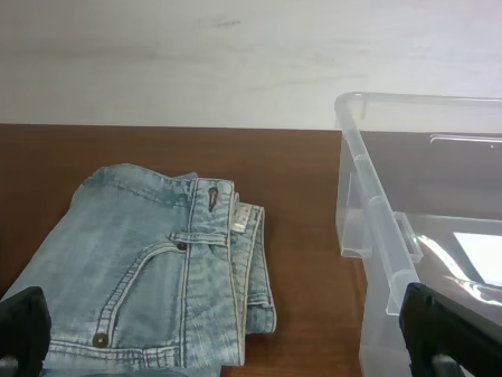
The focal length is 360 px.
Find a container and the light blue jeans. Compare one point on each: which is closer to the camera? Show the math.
Container: at (462, 198), depth ≈ 38.4 cm
Light blue jeans: at (145, 270), depth ≈ 29.6 cm
Compare the depths: 29.6 < 38.4
Answer: light blue jeans
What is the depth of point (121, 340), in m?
0.231
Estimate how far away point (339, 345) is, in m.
0.273
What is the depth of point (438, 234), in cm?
37.9
